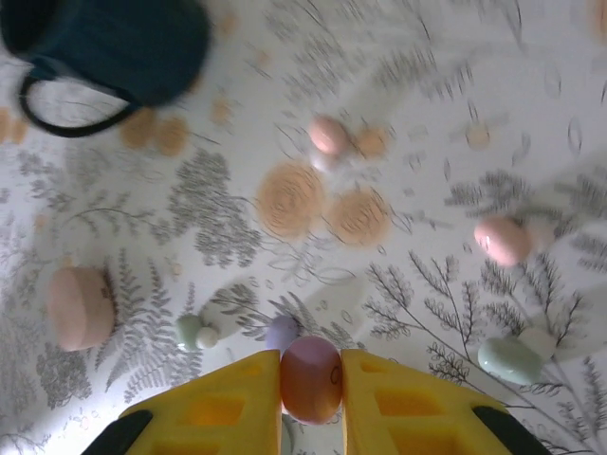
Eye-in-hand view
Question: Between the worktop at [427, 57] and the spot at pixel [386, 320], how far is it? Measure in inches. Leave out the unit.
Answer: 4.9

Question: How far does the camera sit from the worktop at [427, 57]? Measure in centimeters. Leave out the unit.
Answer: 17.4

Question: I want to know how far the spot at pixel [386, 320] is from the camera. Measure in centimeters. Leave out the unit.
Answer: 17.2

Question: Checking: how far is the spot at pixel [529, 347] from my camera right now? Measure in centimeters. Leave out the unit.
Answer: 13.9

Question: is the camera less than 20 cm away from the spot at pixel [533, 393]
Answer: yes

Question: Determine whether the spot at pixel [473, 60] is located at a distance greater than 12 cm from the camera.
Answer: yes

